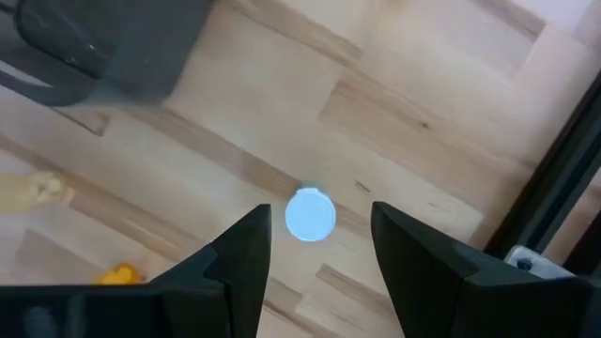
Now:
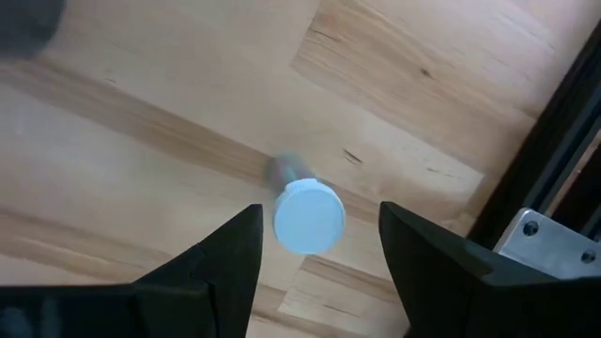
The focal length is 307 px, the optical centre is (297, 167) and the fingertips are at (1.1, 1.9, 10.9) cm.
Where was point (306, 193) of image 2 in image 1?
[307, 197]
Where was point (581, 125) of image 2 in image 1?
[569, 175]
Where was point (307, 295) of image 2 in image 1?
[320, 301]
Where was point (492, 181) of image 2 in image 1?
[493, 222]
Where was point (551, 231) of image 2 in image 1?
[546, 270]
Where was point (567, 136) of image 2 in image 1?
[557, 184]
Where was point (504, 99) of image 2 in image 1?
[500, 151]
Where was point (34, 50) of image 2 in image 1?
[160, 101]
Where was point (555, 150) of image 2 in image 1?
[548, 197]
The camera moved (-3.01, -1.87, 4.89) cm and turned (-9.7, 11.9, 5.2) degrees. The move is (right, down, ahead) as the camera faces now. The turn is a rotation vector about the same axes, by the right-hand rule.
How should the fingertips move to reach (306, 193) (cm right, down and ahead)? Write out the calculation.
In image 1: (307, 197)
Lens distortion: small
Without the rotation = (307, 197) rotated by (9.7, -11.9, -5.2) degrees = (243, 147)
Shift in x = 243 - 306 = -63 px
Pixels from centre = 243 - 297 = -54 px
Depth = (focal length × move right - pixels from centre × move ahead) / shift = (307 × (-3.01) - (-54) × 4.89) / (-63) = (-924.07 - (-264.06)) / (-63) = -660.01 / (-63) = 10.5 cm
Right of the camera = (x - centre x) × depth / focal length = (306 - 297) × 10.5 / 307 = 0.3 cm
Down from the camera = (y - centre y) × depth / focal length = (193 - 167) × 10.5 / 307 = 0.9 cm
Offset = (right, down, depth) - fingertips = (0.3, 0.9, 10.5) - (1.1, 1.9, 10.9) = (-0.8, -1.0, -0.4) cm
Between the fingers? maybe
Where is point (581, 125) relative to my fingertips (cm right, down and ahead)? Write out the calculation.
In image 1: (569, 175)
Lens distortion: small
Without the rotation = (569, 175) rotated by (9.7, -11.9, -5.2) degrees = (472, 106)
Shift in x = 472 - 581 = -109 px
Pixels from centre = 472 - 297 = 175 px
Depth = (focal length × move right - pixels from centre × move ahead) / shift = (307 × (-3.01) - 175 × 4.89) / (-109) = (-924.07 - 855.75) / (-109) = -1779.82 / (-109) = 16.3 cm
Right of the camera ≈ 15.3 cm
Down from the camera ≈ -2.3 cm
Offset = (right, down, depth) - fingertips = (15.3, -2.3, 16.3) - (1.1, 1.9, 10.9) = (14.2, -4.2, 5.4) cm
Between the fingers? no
